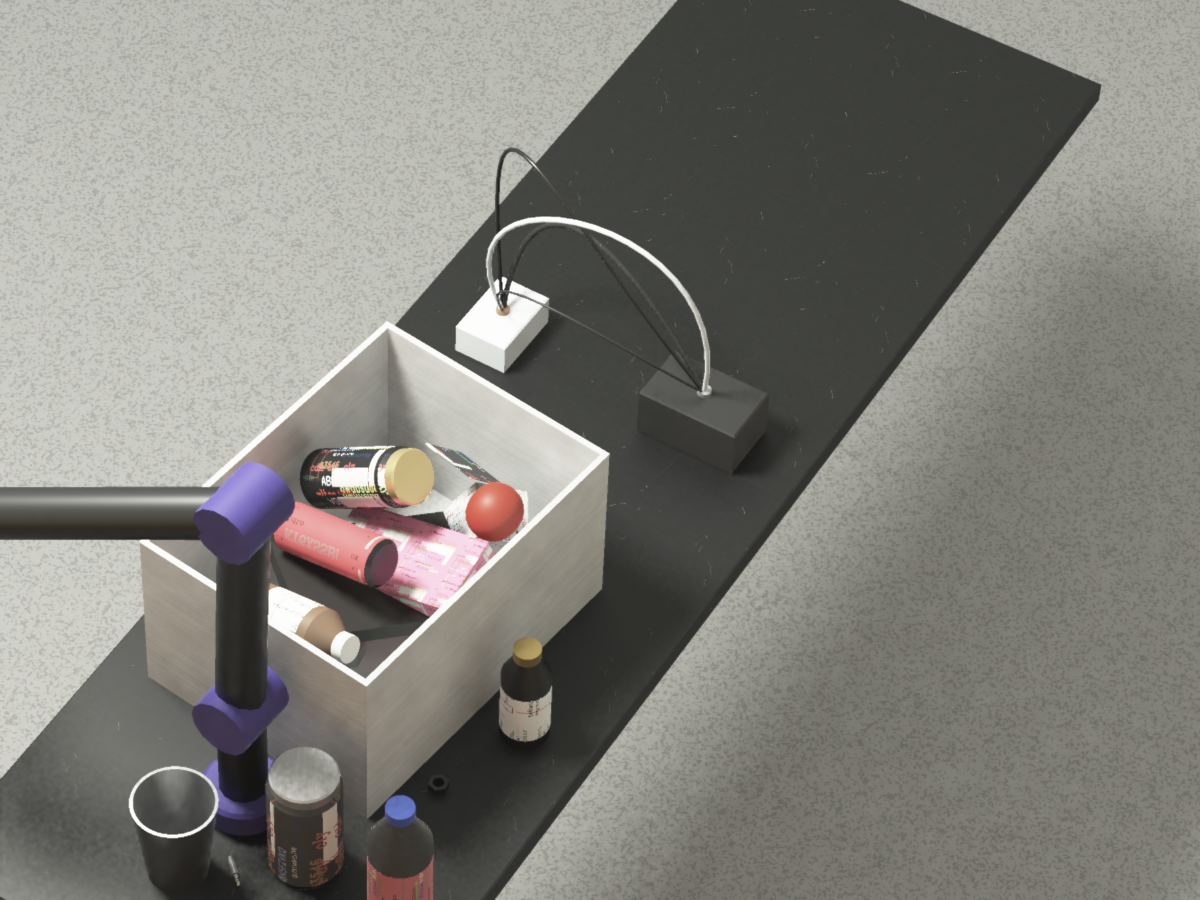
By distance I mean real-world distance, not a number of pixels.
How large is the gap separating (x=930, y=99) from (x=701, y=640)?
2.992ft

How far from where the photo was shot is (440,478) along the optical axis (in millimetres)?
4909

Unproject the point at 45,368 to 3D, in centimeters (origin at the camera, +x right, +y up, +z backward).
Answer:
(-77.0, 11.3, -621.6)

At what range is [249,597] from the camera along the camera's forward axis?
14.255 ft

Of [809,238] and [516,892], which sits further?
[516,892]

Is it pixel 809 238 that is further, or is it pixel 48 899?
pixel 809 238

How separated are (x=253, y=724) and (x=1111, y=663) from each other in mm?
1771

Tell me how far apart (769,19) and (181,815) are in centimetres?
141.5

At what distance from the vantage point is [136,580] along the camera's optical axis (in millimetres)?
5968

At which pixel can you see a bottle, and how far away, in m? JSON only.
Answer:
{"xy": [525, 696], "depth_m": 4.632}

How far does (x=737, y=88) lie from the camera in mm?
5378

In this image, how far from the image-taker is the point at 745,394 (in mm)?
4961

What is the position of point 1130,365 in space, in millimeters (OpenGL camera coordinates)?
(745, 119, -6292)

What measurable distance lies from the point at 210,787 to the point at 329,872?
0.155 m

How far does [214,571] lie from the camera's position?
4.740 metres

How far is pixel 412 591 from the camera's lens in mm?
4673

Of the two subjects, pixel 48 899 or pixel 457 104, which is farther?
pixel 457 104

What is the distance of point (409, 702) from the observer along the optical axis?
15.010 ft
